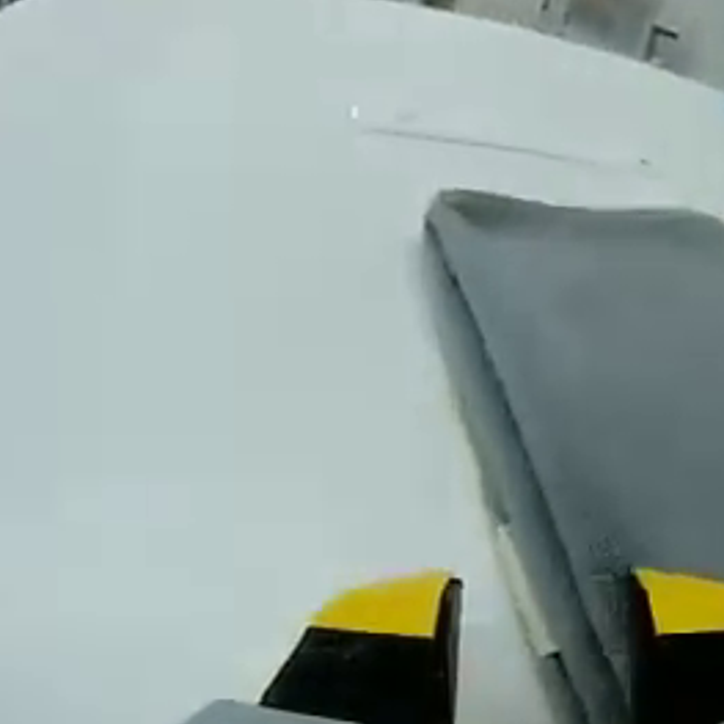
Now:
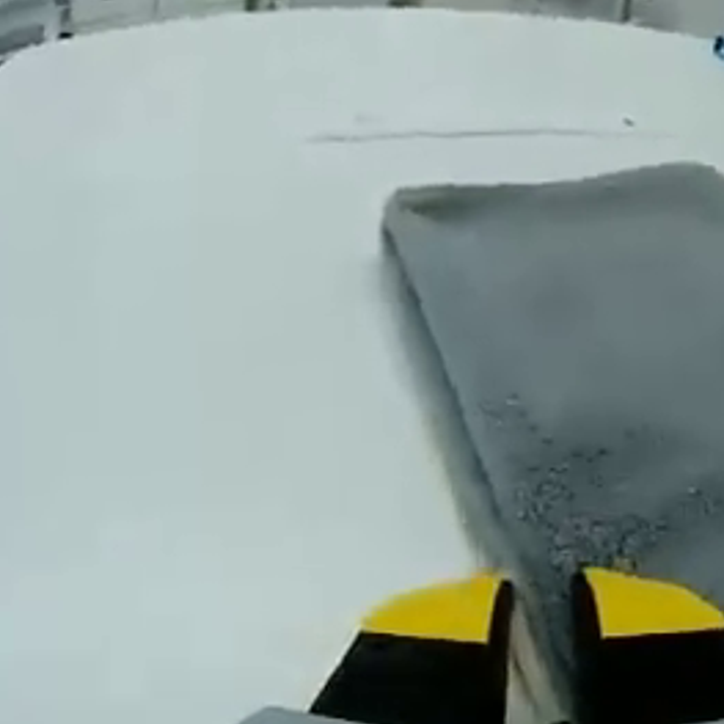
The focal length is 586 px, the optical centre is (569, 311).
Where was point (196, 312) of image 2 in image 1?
[237, 269]
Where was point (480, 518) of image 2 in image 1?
[490, 494]
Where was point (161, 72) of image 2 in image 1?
[205, 29]
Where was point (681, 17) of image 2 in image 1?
[700, 65]
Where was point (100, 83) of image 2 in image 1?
[144, 28]
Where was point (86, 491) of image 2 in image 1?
[118, 417]
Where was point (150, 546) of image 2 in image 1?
[180, 477]
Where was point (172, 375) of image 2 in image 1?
[211, 324]
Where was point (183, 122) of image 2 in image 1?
[226, 84]
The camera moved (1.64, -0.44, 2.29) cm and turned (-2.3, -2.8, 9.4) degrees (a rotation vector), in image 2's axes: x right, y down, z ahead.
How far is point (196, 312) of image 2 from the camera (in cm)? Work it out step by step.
In image 1: (237, 269)
Lens distortion: too large to triangulate
Estimated depth ≈ 18.3 cm
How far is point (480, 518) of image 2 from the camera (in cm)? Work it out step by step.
In image 1: (490, 494)
Lens distortion: too large to triangulate
Estimated depth ≈ 14.1 cm
